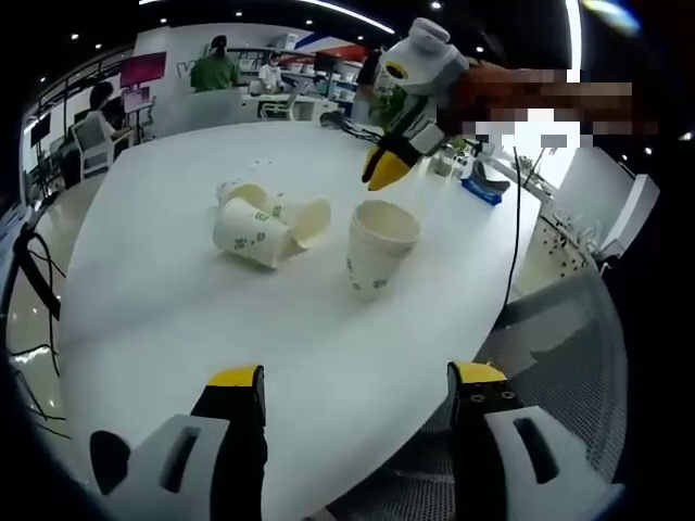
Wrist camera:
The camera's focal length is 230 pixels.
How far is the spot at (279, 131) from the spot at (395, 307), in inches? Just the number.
34.0

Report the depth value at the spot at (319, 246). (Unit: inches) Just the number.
13.1

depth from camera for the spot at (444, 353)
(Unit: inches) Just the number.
9.6

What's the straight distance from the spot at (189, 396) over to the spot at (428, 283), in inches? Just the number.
13.1

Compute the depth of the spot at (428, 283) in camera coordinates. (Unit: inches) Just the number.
12.9

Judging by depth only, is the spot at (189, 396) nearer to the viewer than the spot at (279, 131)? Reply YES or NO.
YES

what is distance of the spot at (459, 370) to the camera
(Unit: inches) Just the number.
3.6

